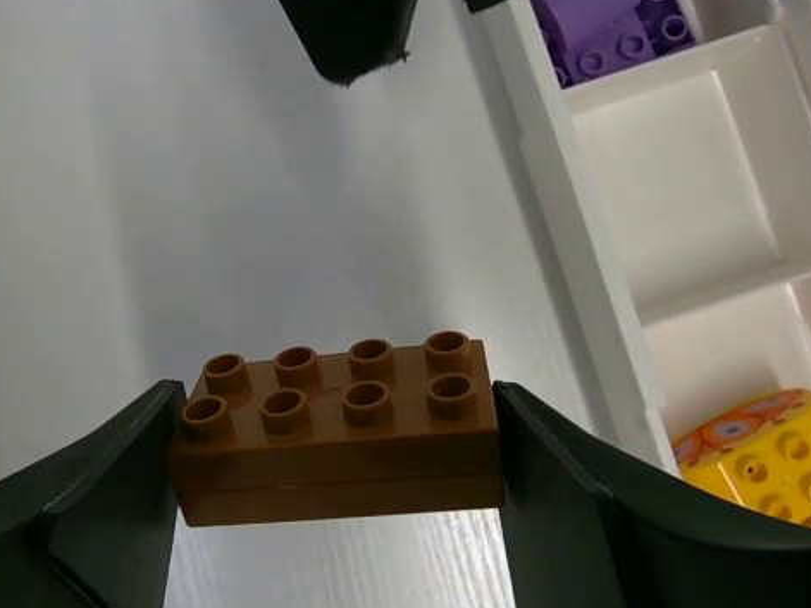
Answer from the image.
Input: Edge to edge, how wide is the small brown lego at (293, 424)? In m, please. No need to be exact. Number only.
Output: 0.03
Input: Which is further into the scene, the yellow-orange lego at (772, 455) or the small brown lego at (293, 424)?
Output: yellow-orange lego
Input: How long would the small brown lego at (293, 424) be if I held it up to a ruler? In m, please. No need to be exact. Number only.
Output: 0.06
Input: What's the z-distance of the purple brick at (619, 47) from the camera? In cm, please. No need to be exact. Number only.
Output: 25
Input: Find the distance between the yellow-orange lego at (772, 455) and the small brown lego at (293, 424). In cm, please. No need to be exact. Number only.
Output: 19
